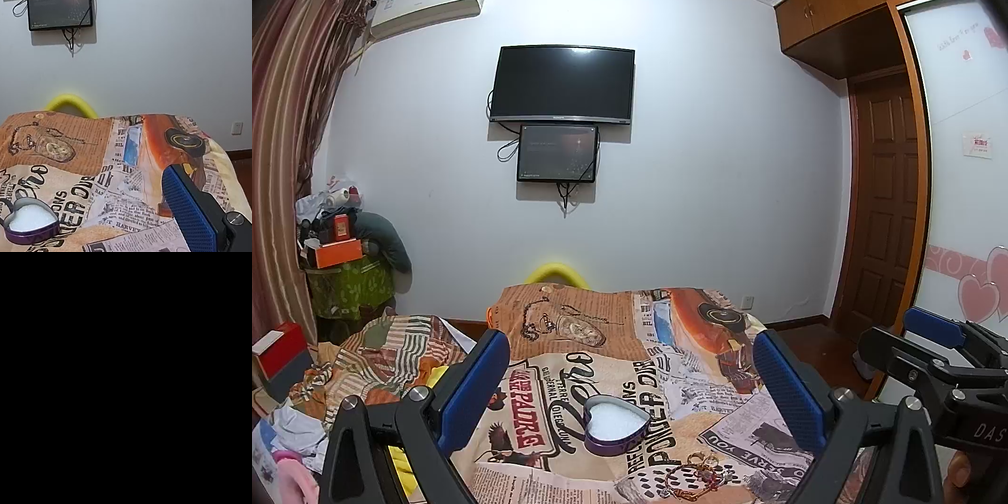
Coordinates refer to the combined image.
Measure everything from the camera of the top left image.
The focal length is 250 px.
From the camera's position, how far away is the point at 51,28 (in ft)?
4.477

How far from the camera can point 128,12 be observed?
1.414 m

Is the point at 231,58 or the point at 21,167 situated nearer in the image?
the point at 21,167

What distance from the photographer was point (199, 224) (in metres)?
0.094

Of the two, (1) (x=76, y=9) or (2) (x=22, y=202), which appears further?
(1) (x=76, y=9)

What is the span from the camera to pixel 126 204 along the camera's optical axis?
50.6 centimetres

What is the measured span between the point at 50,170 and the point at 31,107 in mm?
1119

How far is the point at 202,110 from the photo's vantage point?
167.8 centimetres

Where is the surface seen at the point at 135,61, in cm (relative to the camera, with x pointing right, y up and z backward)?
(6.8, 40.2, -153.0)

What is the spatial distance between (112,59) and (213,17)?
0.741 meters

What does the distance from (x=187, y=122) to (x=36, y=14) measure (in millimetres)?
1076

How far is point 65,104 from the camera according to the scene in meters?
1.572

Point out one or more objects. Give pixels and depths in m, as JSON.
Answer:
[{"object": "purple heart-shaped box", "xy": [31, 219], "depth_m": 0.419}]

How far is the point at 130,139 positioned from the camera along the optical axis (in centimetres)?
90.1

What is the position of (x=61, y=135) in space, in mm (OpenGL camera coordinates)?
(-228, -37, -856)

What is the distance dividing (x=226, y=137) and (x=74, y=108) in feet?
3.743

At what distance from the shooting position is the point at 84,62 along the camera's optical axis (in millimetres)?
1513

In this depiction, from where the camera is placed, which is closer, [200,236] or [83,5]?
[200,236]
